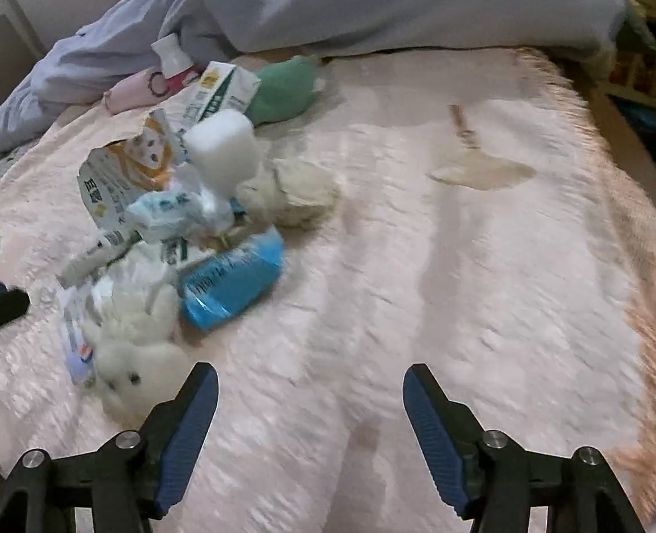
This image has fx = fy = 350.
depth at the white foam block at pixel column 226, row 146:
20.0 cm.
the blue wrapper at pixel column 234, row 285 observed depth:
19.6 cm.
lens-to-pixel column 14, row 208 distance:
43.0 cm.
front-most of pixel column 560, row 254, pixel column 163, row 267:
Pixel column 560, row 254.
range to pixel column 517, row 131:
21.5 cm.
range to pixel column 336, row 517:
11.7 cm.
depth at pixel column 473, row 221:
19.2 cm.
